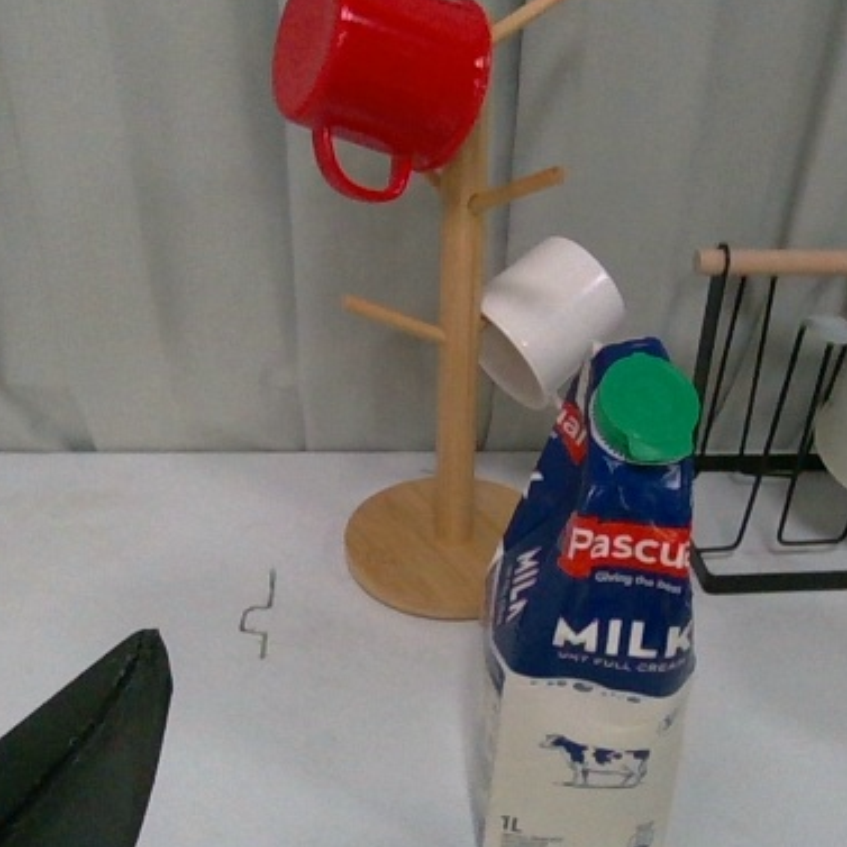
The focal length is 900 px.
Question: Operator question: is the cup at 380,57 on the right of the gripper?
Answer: No

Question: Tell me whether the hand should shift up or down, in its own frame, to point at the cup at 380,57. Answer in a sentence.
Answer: In gripper coordinates, the vertical direction toward the cup at 380,57 is up.

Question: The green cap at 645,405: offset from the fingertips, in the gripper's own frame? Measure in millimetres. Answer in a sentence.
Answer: Measured from the fingertips in gripper coordinates, the green cap at 645,405 lies 51 millimetres right, 48 millimetres down and 152 millimetres forward.

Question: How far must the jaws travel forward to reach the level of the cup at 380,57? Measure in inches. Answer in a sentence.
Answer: Counting only the direction the gripper points, the cup at 380,57 is ahead of the jaw tips by 11.7 inches.

